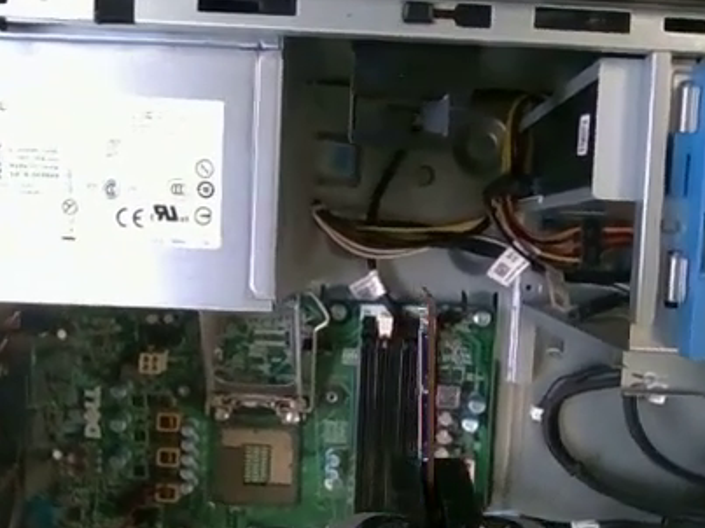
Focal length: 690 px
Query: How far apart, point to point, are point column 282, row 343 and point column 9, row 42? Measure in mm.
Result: Straight line: 188 millimetres.
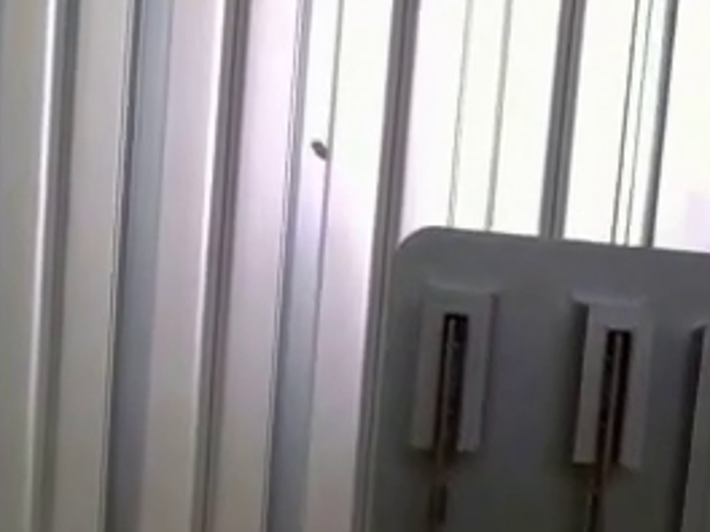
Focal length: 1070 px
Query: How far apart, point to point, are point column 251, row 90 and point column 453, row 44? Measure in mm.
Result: Straight line: 49 millimetres.
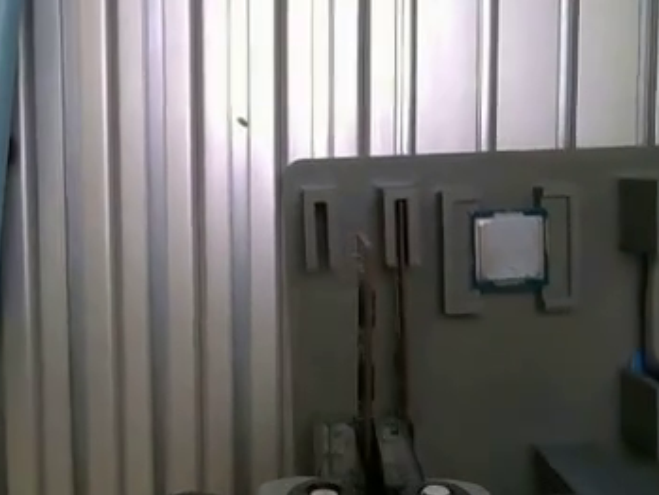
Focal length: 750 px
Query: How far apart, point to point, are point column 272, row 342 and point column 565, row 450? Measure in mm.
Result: Straight line: 150 millimetres.
